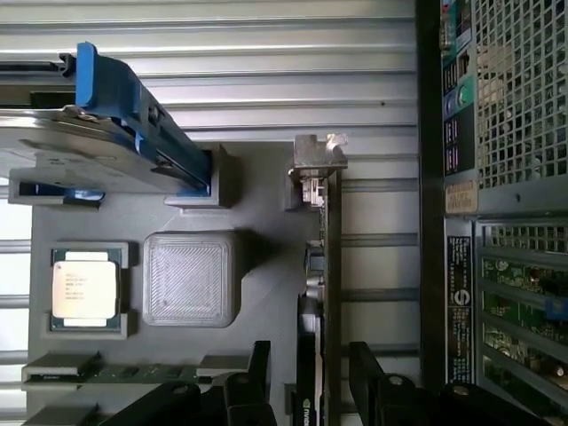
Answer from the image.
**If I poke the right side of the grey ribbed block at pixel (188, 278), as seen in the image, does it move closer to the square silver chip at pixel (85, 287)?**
Yes

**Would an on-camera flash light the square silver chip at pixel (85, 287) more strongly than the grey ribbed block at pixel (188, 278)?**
No

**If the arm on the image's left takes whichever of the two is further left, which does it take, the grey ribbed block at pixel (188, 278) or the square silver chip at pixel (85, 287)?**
The square silver chip

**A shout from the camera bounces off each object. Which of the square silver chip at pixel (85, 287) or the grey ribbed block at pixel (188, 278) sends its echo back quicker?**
The grey ribbed block

